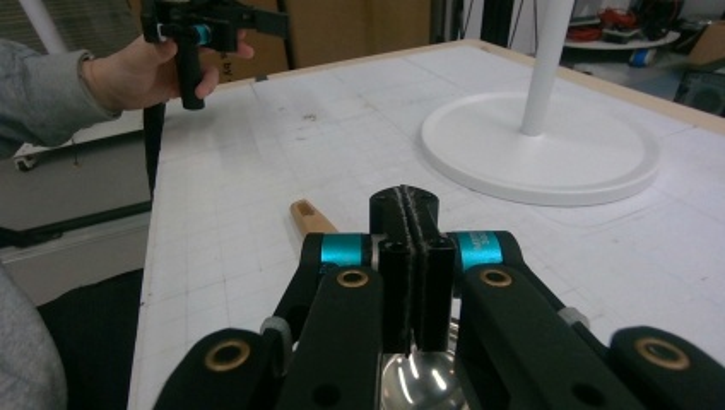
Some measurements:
In this image, which is closer: the point at (418, 154) or the point at (134, 169)? Reply in plain English.
The point at (418, 154) is closer to the camera.
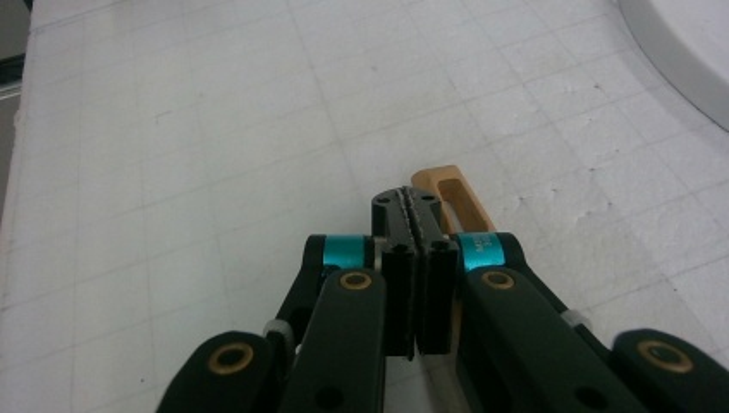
In this image, which is closer: the point at (232, 362) or the point at (124, 42)? Reply in plain English.
The point at (232, 362) is closer to the camera.
